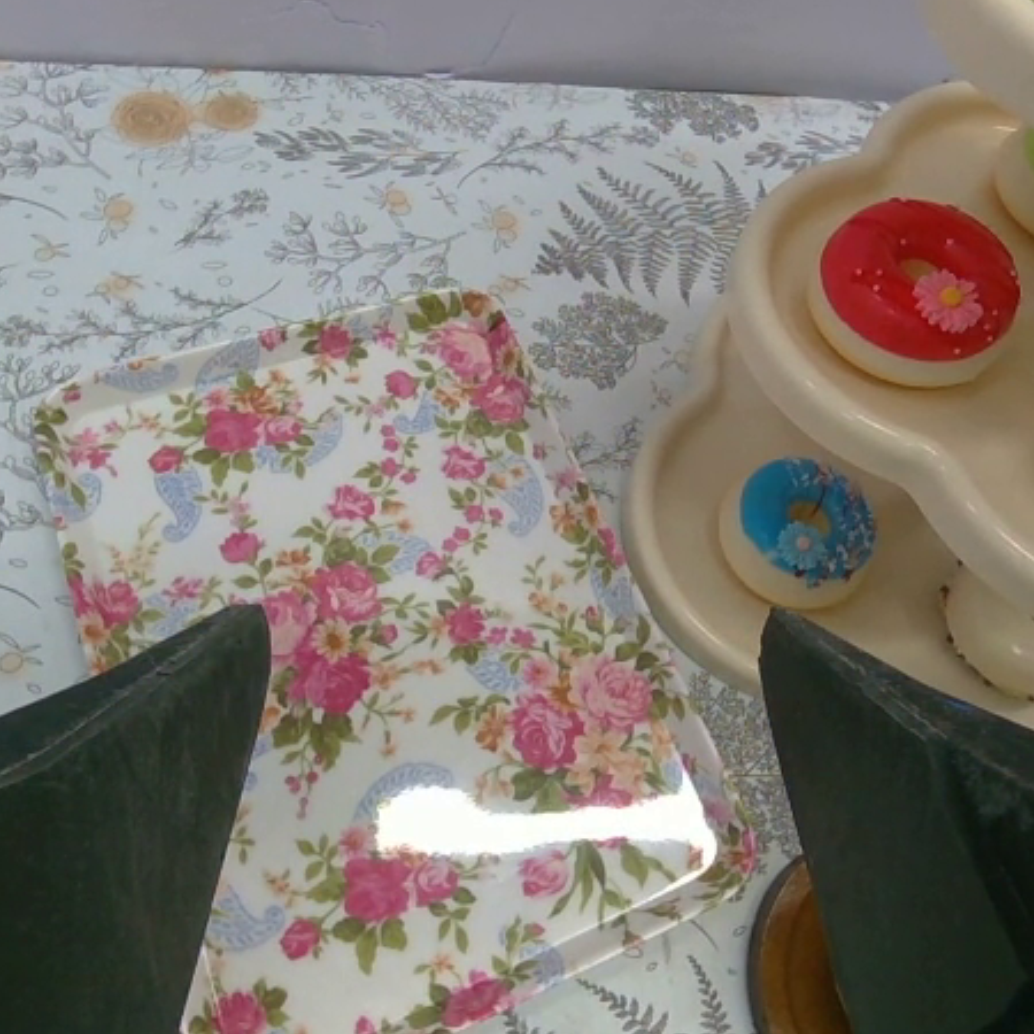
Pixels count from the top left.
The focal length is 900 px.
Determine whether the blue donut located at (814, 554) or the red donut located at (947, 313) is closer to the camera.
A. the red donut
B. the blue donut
A
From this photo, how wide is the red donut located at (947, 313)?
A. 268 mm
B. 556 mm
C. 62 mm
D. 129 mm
C
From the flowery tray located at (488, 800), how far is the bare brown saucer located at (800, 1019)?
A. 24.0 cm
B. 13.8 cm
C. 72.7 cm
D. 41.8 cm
B
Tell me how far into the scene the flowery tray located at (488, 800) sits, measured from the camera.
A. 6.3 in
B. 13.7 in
B
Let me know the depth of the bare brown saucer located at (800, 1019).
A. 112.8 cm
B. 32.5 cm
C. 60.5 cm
B
